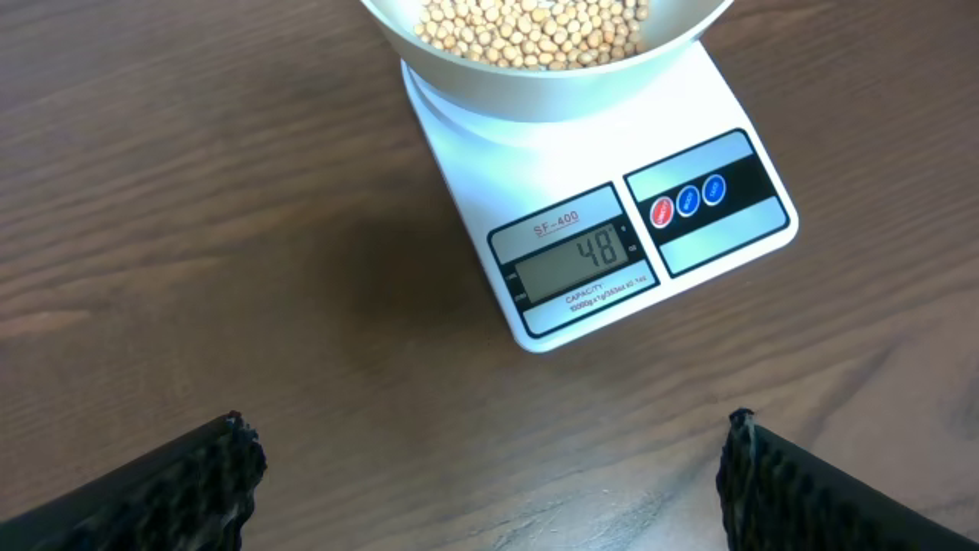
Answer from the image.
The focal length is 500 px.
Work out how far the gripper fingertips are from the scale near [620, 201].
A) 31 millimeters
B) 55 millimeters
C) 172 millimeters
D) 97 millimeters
C
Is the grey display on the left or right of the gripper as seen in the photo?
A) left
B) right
B
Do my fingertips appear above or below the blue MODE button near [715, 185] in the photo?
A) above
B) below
B
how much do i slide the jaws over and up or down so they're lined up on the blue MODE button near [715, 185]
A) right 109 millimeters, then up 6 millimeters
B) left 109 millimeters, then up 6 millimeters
A
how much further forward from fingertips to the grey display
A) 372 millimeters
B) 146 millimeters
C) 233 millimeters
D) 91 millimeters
B
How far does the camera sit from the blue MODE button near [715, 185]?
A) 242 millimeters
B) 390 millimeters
A
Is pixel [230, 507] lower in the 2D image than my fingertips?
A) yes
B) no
A
